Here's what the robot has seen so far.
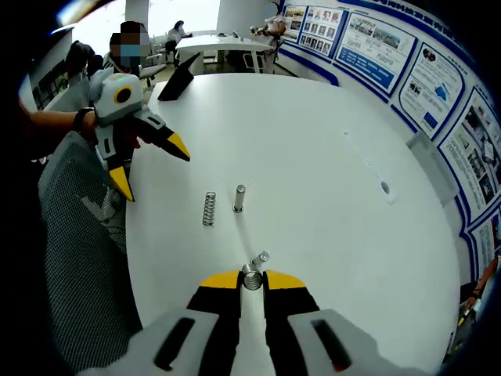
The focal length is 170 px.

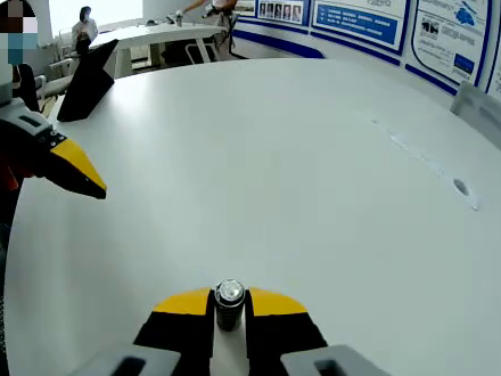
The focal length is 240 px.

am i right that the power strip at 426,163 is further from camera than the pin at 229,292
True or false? True
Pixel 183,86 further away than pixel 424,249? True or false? True
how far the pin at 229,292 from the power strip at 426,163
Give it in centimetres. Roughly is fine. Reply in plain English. Just about 39 cm.
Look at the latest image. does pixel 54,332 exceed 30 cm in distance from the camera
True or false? False
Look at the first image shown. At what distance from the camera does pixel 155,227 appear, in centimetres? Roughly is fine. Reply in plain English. Maybe 22 cm.
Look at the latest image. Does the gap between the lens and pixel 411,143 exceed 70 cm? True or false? False
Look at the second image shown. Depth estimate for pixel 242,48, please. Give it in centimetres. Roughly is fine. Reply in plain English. 352 cm, roughly.
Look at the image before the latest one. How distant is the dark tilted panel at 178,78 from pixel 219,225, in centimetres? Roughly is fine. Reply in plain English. Just about 50 cm.
